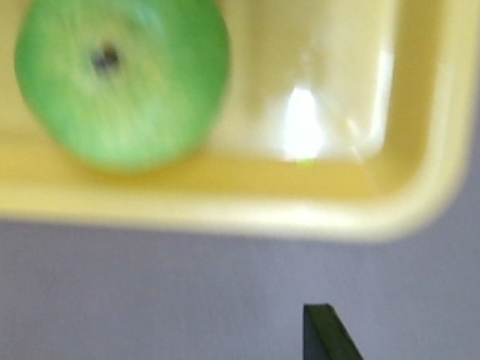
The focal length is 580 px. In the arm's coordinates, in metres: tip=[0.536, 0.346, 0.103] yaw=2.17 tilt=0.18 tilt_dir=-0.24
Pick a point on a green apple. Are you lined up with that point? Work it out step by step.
Green apple: at (122, 60)
Where the gripper would land: (168, 209)
Offset right in the image ≈ -0.009 m
Offset up in the image ≈ 0.069 m
Image right, in the arm's axes = (cos(yaw), sin(yaw)) = (cos(2.17), sin(2.17)) = (-0.564, 0.826)
Image up, in the arm's axes = (-sin(yaw), cos(yaw)) = (-0.826, -0.564)
Move = offset right × image right + offset up × image up = -0.009 × (-0.564, 0.826) + 0.069 × (-0.826, -0.564) = (-0.052, -0.046) m
Target = tip + move = (0.536, 0.346) + (-0.052, -0.046) = (0.484, 0.300) m
Distance to move = √((-0.052)² + (-0.046)²) = 0.069 m
Lined up (within 0.02 m)? 0.069 ≥ 0.02, so no
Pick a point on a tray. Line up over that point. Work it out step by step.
Tray: at (140, 211)
Where the gripper would land: (168, 209)
Offset right in the image ≈ -0.011 m
Offset up in the image ≈ -0.001 m
Image right, in the arm's axes = (cos(yaw), sin(yaw)) = (cos(2.17), sin(2.17)) = (-0.564, 0.826)
Image up, in the arm's axes = (-sin(yaw), cos(yaw)) = (-0.826, -0.564)
Move = offset right × image right + offset up × image up = -0.011 × (-0.564, 0.826) + (-0.001) × (-0.826, -0.564) = (0.007, -0.009) m
Target = tip + move = (0.536, 0.346) + (0.007, -0.009) = (0.543, 0.337) m
Distance to move = √(0.007² + (-0.009)²) = 0.011 m
Lined up already (within 0.02 m)? 0.011 < 0.02, so yes
